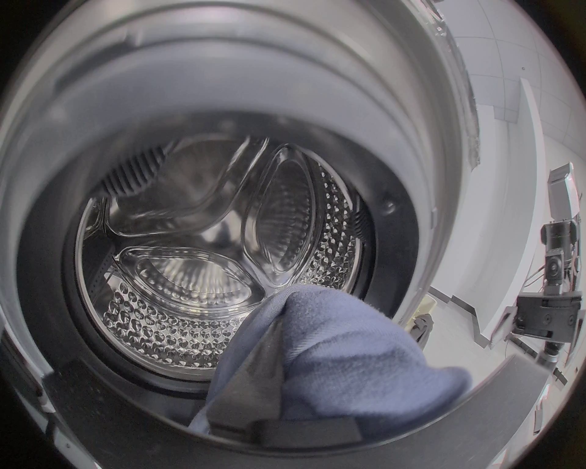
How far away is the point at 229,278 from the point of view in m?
0.36

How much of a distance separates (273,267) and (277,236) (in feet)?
0.29

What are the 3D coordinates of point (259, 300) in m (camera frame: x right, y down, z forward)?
(-0.095, 0.192, 0.428)

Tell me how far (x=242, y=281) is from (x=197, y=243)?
0.15 meters

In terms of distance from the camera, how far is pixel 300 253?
450mm

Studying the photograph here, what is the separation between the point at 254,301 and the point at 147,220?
1.084 ft

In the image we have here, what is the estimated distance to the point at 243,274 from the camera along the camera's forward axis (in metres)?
0.38

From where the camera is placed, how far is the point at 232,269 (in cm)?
36.2

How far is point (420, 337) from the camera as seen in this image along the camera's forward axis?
37.4cm

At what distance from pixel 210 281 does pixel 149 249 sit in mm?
154

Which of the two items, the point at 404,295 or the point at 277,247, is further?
the point at 277,247

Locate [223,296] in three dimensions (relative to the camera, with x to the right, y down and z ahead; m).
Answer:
(-0.171, 0.158, 0.360)

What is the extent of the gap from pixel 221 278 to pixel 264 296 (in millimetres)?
139

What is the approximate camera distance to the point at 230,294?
371 mm

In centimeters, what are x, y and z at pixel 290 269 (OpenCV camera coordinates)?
(-0.7, 10.7, 46.3)

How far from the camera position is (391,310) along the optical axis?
148 mm

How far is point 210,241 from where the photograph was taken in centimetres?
31.8

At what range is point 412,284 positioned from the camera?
12.7 cm
